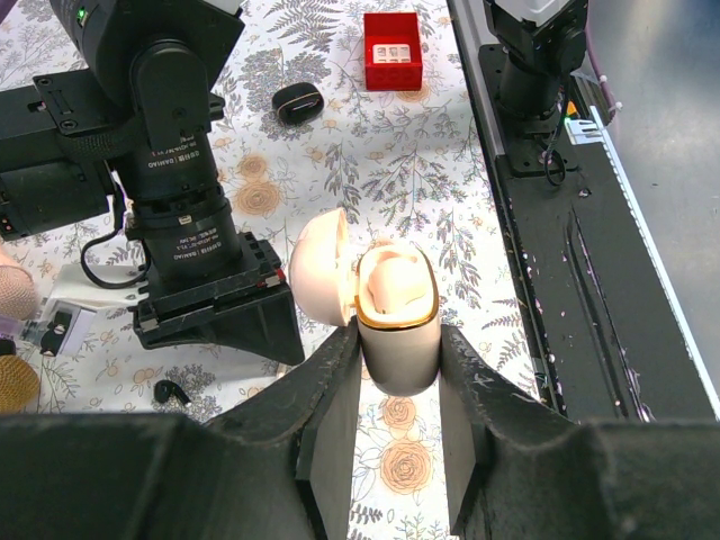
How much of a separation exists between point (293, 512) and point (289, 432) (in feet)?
0.04

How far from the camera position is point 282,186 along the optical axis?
0.50 metres

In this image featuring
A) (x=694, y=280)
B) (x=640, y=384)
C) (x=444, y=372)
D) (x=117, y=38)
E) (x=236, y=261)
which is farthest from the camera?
(x=694, y=280)

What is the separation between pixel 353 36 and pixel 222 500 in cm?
64.3

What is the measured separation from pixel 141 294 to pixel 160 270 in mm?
21

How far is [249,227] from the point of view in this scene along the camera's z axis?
47.8 centimetres

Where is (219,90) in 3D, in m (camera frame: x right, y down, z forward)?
(-0.159, -0.206, 0.573)

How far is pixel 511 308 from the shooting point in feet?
1.38

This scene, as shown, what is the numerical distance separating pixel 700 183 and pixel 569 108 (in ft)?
0.52

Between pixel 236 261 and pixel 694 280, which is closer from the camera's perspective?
pixel 236 261

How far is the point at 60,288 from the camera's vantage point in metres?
0.32

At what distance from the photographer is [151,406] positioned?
0.40 m

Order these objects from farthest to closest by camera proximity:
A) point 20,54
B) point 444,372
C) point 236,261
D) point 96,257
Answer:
point 20,54, point 96,257, point 236,261, point 444,372

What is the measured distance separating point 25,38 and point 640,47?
76.2cm

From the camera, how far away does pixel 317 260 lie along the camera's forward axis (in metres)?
0.12

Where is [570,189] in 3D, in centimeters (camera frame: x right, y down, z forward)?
(21.4, -8.2, 47.2)

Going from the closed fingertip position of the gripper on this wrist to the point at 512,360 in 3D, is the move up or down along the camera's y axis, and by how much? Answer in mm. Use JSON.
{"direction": "down", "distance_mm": 56}

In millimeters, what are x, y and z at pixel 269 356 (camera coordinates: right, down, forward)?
(-67, 65, 371)

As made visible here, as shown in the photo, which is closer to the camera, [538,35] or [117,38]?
[117,38]

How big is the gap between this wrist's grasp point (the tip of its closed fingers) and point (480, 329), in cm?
28.0

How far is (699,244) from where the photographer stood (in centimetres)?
43.3

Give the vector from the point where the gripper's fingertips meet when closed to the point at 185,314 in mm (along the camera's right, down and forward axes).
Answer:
(-124, 8, 175)

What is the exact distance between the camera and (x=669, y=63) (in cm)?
55.4

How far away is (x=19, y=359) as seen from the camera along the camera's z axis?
0.40 m

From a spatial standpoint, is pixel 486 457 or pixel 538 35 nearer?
pixel 486 457

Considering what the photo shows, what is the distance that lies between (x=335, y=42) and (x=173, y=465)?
2.101 feet

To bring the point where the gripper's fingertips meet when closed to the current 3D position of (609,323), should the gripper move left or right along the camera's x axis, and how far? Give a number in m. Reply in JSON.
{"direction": "right", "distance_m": 0.206}
